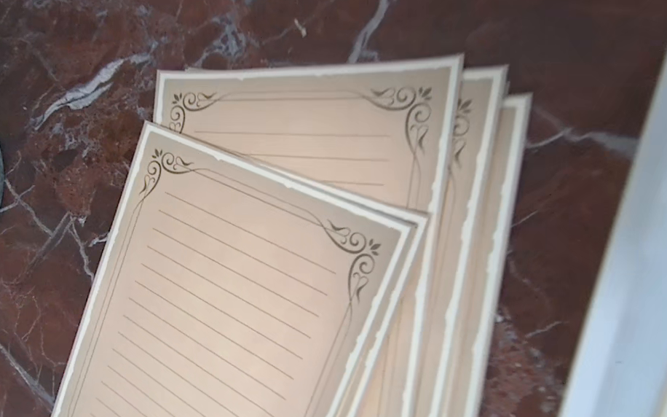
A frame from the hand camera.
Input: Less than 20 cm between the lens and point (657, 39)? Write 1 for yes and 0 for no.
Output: 0
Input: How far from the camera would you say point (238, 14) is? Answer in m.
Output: The depth is 0.312 m.
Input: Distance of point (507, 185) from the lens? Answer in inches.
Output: 9.7 in from the camera.
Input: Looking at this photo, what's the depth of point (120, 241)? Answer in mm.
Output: I'd say 317 mm.
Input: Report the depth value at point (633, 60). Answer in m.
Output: 0.244 m or so.
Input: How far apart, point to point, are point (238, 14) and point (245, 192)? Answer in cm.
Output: Roughly 10.6 cm in a straight line.
